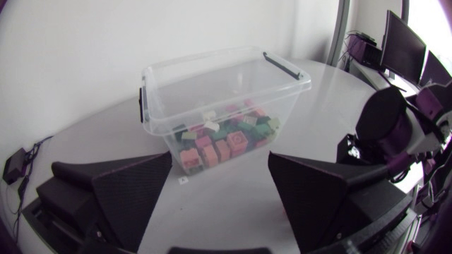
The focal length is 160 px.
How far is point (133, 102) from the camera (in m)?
0.51
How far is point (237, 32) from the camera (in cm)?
61.2
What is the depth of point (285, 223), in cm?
22.3
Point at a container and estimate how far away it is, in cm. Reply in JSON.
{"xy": [159, 84], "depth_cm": 31.3}
